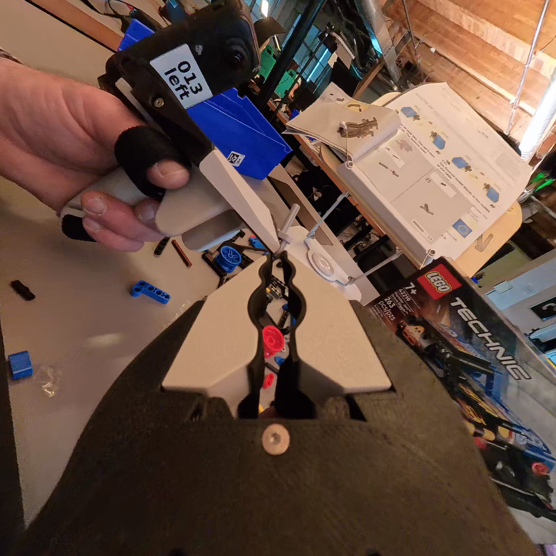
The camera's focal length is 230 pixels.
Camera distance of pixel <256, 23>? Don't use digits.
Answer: two hundred fifty centimetres
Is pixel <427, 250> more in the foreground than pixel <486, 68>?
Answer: yes
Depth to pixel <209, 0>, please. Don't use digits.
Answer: four hundred eleven centimetres
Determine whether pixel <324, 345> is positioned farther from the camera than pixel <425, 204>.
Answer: no
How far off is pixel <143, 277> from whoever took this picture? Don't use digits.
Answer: twenty-three centimetres
